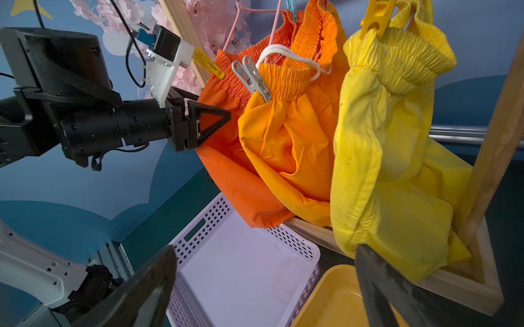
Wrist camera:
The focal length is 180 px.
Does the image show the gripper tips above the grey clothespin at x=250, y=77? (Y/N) N.
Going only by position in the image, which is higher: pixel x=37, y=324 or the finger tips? In the image, the finger tips appear higher than pixel x=37, y=324.
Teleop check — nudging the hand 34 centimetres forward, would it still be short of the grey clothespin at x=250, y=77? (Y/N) N
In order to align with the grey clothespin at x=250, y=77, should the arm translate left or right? Confirmed: left.
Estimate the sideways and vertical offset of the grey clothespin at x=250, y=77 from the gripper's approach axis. It's 1.5 centimetres to the left and 6.7 centimetres up.
